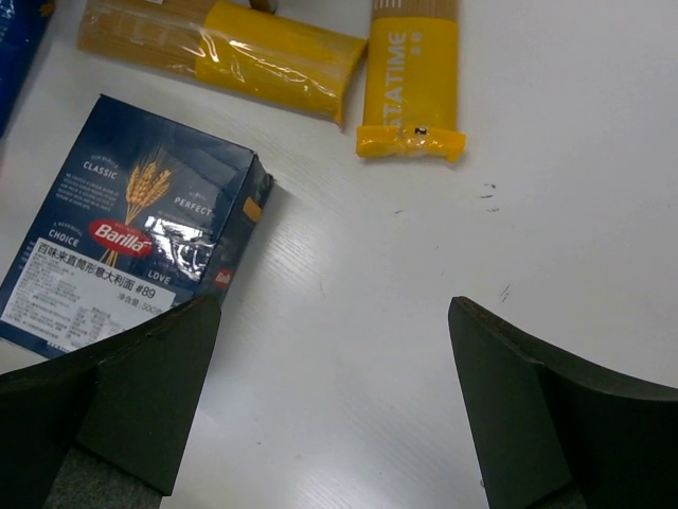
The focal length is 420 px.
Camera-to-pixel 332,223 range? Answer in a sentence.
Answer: The distance between the camera and pixel 332,223 comes out to 37.6 centimetres.
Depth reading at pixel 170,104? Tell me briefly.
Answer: Pixel 170,104 appears at a camera distance of 39.7 centimetres.
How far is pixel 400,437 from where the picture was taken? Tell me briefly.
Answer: Pixel 400,437 sits 34.8 centimetres from the camera.
